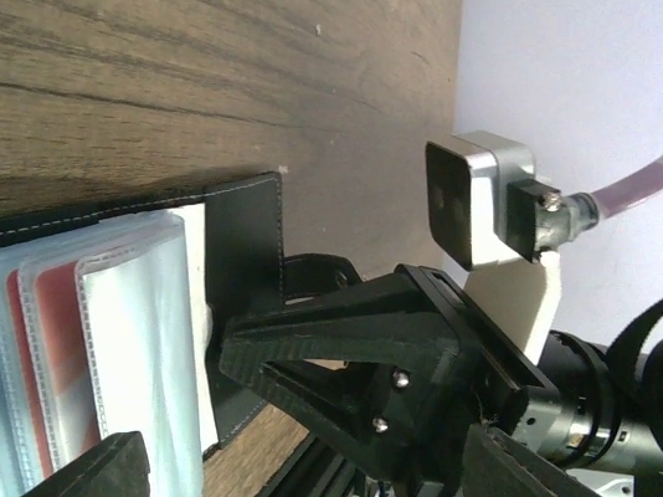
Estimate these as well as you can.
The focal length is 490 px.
Prompt: What's the horizontal offset of the card holder @ (x=241, y=208) from the tool tip in this view? Reply in plain English.
Response: Should be 24 millimeters to the left.

Prompt: Ignoring left-right and up-down, how far ahead of the fingers along the gripper's axis is the card holder @ (x=241, y=208)? Reply in plain English.
Response: I'd say 111 millimeters.

Prompt: camera image wise should i go up or down to be aiming at the card holder @ (x=241, y=208)
Reply in plain English.
Response: Go up.

